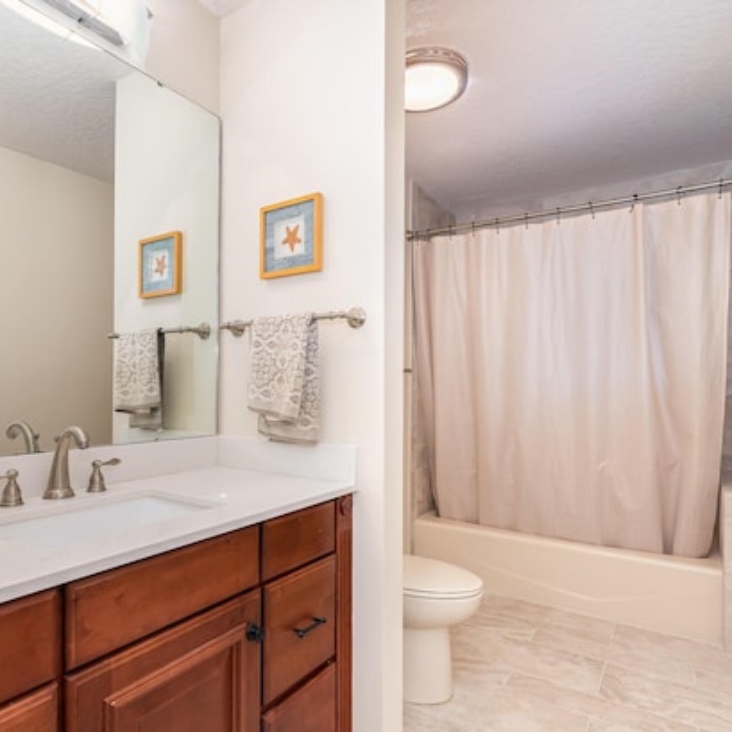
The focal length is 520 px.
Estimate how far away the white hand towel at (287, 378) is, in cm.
148.5
